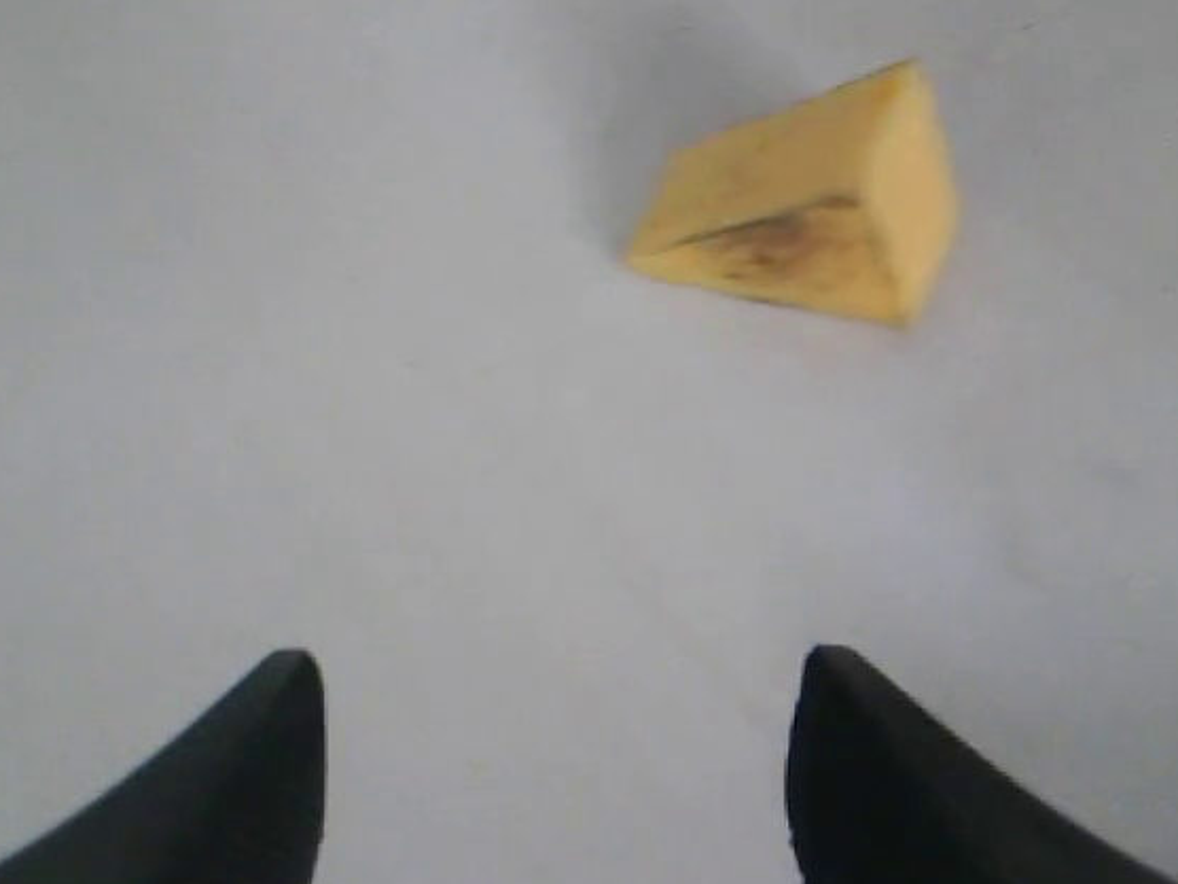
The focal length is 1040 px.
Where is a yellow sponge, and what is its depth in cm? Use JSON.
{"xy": [816, 206], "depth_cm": 20.2}
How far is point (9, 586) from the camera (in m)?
0.245
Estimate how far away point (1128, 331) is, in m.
0.233
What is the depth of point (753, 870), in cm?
19.8
